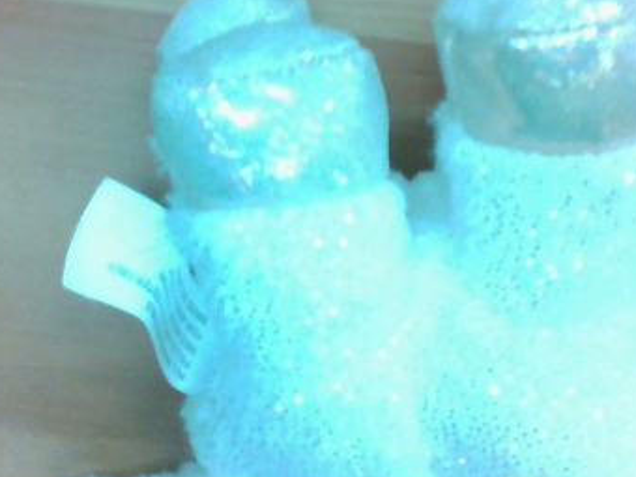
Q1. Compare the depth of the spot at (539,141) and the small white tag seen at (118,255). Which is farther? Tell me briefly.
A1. The small white tag seen at (118,255) is farther.

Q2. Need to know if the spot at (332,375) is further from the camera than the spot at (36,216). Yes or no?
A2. No

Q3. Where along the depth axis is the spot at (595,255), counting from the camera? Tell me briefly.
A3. Its depth is about 0.195 metres.

